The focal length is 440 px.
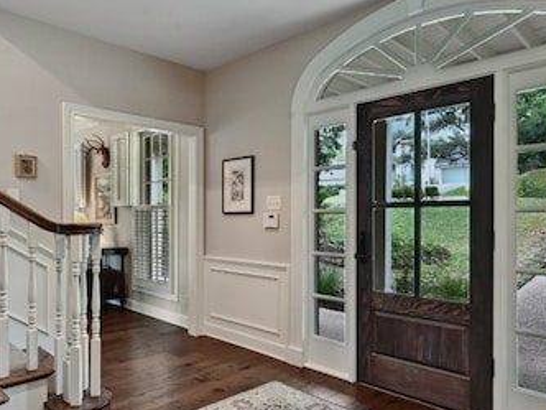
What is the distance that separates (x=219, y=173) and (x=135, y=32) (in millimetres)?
1416

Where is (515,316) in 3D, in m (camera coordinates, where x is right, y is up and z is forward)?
(1.33, -0.62, 2.47)

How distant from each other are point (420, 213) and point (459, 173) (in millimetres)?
335

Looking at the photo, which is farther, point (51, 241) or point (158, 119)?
point (158, 119)

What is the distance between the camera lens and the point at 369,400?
280 cm

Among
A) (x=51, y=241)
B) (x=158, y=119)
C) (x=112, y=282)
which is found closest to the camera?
(x=51, y=241)

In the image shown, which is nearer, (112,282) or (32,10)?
(32,10)

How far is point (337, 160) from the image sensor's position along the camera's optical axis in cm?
331

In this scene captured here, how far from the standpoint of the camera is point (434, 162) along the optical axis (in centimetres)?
279

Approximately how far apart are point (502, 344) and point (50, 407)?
8.06ft

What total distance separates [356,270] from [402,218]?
0.51 metres

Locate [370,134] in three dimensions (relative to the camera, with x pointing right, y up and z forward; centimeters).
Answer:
(67, 49, 309)

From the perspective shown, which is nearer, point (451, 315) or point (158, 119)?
point (451, 315)

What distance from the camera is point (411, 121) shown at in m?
2.90

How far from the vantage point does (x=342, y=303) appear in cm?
325

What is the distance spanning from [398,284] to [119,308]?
12.5 feet

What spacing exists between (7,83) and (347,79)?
2.44 m

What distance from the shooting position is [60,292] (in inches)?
85.2

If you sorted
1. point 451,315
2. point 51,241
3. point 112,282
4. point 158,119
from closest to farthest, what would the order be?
point 451,315 < point 51,241 < point 158,119 < point 112,282

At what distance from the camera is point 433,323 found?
277 cm

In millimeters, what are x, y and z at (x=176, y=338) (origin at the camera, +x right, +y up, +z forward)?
(-939, -1292, 4130)

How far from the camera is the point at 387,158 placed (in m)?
3.02

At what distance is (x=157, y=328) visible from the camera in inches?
176
